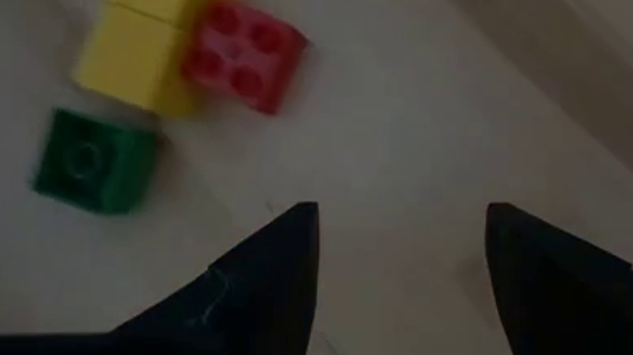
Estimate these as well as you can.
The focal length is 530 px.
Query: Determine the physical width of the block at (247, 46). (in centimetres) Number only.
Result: 3.6
